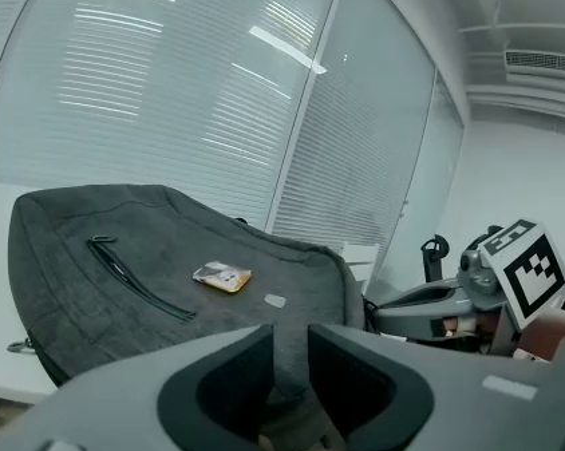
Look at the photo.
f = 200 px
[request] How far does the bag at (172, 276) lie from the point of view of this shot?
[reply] Roughly 221 millimeters.
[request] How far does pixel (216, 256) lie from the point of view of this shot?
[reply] Roughly 284 millimeters.
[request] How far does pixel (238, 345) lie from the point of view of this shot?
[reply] Roughly 76 millimeters.
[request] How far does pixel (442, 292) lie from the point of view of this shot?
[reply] Roughly 181 millimeters.
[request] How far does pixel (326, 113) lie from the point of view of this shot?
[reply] Roughly 828 millimeters.
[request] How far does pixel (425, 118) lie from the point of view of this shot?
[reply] Roughly 1237 millimeters.
